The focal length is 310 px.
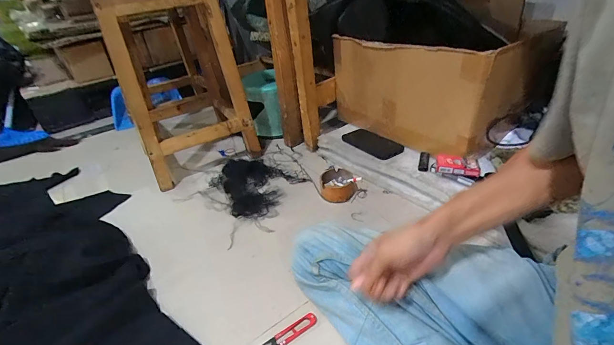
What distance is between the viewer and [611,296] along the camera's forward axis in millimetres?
237

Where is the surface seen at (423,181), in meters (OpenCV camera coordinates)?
(0.256, 0.020, 0.687)

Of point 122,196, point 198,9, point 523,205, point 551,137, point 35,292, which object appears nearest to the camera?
point 551,137

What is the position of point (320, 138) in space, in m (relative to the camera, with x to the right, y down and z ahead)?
(0.038, -0.097, 0.904)

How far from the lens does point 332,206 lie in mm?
747

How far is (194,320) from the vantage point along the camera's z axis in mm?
537

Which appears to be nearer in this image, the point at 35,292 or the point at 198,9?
the point at 35,292

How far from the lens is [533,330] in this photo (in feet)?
1.179

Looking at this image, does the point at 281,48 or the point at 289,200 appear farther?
the point at 281,48

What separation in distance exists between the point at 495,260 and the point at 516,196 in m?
0.099

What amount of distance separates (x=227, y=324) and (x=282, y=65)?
0.690 meters

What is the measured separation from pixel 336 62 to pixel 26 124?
133.1 cm

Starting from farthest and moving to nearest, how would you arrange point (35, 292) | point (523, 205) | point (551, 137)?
1. point (35, 292)
2. point (523, 205)
3. point (551, 137)

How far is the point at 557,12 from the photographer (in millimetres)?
798

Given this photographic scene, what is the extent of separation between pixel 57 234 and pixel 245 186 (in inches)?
16.75

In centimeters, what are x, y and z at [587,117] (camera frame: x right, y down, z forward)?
(23.9, -4.7, 26.6)

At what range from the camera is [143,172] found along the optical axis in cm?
120.4

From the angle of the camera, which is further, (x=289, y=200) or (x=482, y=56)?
(x=289, y=200)

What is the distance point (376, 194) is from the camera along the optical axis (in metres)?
0.765

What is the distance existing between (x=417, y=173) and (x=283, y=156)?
412 mm

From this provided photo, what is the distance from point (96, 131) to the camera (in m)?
1.318

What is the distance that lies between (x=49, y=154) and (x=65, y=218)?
16.82 inches

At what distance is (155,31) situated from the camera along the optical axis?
1.435 metres
